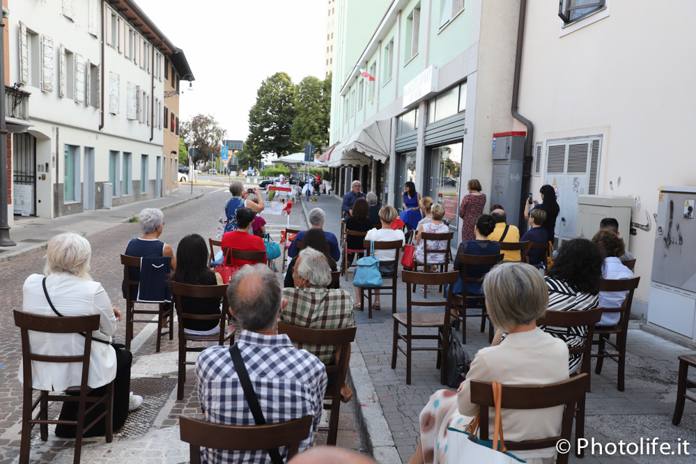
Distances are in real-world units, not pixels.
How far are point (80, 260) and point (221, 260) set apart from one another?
307 cm

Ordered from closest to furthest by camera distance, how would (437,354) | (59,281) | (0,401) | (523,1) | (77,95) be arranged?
1. (59,281)
2. (0,401)
3. (437,354)
4. (523,1)
5. (77,95)

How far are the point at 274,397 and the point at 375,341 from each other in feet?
12.5

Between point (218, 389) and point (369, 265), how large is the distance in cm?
466

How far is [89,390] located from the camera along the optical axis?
3.46 meters

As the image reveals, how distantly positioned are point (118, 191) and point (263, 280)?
25.3 m

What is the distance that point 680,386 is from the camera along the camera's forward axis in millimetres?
3814

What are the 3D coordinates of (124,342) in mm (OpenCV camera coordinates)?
(-2449, 1209, 5867)

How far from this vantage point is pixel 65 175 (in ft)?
63.8

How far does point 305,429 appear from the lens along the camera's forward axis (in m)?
2.04

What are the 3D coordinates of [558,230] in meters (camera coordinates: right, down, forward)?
(3.58, -0.03, 9.12)

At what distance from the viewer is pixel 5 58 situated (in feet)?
46.3

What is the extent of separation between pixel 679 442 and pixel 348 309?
235cm

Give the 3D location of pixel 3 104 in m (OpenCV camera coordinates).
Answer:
(-7.41, -2.74, 11.54)

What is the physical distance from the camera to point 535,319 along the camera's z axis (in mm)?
2568

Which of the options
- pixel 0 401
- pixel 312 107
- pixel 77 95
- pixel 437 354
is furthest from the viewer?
pixel 312 107

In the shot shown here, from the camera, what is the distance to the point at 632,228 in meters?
7.20

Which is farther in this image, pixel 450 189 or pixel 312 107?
pixel 312 107

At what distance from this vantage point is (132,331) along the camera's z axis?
5.32 meters

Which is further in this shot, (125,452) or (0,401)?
(0,401)

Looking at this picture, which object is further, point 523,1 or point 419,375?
point 523,1

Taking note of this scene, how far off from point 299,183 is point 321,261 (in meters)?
42.2

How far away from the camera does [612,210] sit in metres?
7.09
